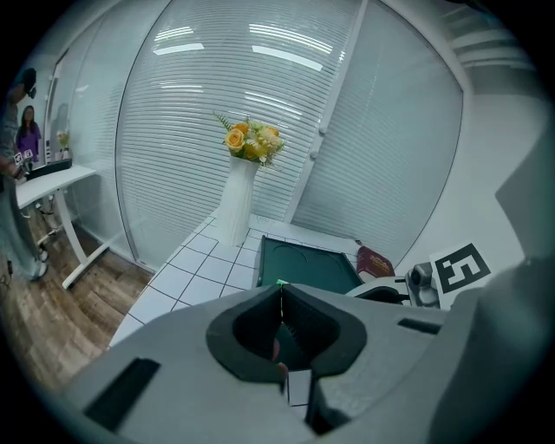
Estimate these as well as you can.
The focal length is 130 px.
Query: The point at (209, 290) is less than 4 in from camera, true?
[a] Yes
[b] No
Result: b
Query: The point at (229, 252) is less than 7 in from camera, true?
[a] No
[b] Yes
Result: a
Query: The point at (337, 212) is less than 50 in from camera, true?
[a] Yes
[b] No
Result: a
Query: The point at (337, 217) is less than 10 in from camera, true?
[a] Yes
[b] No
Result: b
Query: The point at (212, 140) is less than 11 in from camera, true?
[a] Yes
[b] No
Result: b
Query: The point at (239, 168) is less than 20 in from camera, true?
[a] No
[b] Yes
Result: b
